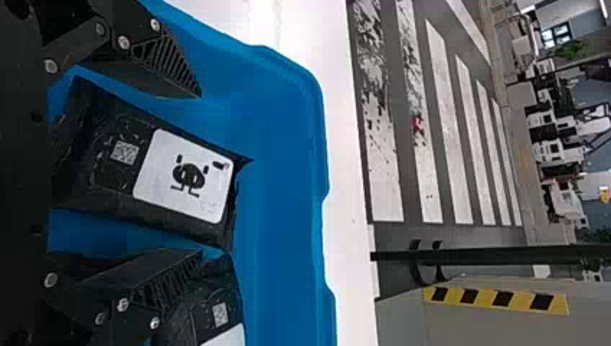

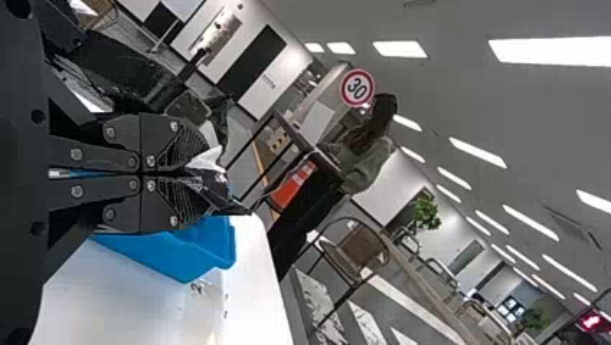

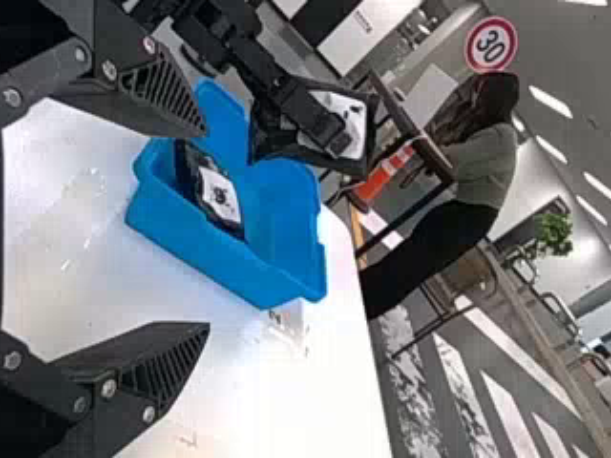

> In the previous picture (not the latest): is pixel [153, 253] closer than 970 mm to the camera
Yes.
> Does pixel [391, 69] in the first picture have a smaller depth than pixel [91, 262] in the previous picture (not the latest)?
No.
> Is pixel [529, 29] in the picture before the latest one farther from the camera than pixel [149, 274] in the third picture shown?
Yes.
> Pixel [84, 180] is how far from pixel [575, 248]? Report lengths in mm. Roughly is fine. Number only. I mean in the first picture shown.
1416
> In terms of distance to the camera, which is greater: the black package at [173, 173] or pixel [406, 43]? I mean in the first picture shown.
pixel [406, 43]
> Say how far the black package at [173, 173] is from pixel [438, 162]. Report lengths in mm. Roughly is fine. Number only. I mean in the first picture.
2895
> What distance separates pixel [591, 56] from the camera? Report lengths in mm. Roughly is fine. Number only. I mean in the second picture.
2199
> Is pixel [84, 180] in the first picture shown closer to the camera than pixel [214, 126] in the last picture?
Yes.
